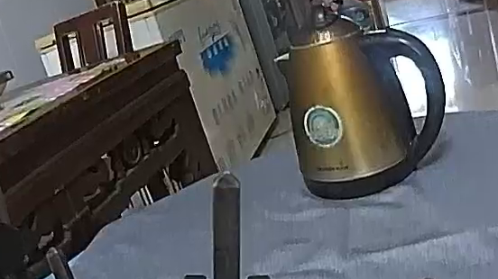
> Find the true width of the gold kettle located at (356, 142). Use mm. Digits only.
192
